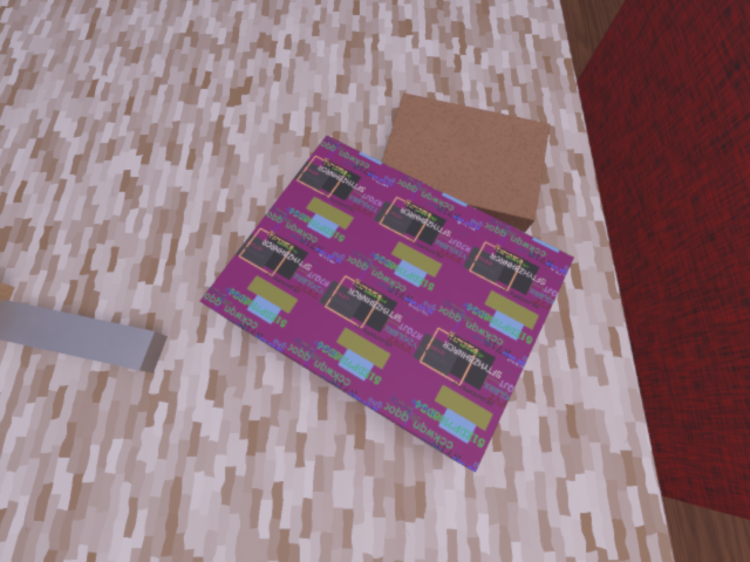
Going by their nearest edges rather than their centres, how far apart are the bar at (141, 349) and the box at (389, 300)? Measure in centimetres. Approximately 6.1 cm.
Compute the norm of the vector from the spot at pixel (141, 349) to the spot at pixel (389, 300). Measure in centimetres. Approximately 21.8 cm.
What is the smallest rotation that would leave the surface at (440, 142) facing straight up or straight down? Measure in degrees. Approximately 0 degrees.
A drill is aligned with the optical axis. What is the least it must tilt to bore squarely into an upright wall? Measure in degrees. Approximately 71 degrees.
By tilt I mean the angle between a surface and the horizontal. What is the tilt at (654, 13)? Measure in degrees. Approximately 90 degrees.
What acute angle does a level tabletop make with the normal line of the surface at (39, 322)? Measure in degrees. Approximately 90 degrees.
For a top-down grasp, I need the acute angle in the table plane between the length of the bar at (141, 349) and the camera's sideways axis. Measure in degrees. Approximately 12 degrees.
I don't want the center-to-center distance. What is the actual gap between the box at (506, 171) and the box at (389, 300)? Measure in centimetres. Approximately 0.4 cm.
